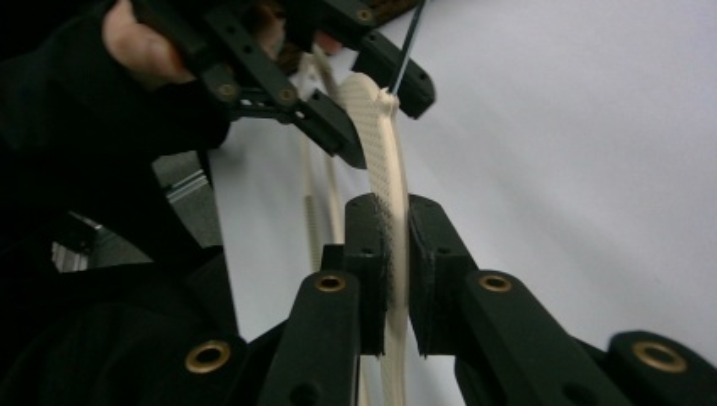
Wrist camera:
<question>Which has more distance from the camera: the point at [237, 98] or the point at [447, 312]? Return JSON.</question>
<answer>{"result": "point at [237, 98]"}</answer>
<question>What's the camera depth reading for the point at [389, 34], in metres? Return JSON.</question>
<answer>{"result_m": 0.346}</answer>
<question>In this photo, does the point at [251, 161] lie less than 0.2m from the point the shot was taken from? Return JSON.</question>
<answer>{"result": false}</answer>
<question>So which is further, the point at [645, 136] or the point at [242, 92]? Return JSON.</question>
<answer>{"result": "point at [645, 136]"}</answer>
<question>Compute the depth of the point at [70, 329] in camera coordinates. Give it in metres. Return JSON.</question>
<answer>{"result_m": 0.303}</answer>
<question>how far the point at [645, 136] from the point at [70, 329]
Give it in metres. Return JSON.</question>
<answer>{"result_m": 0.435}</answer>
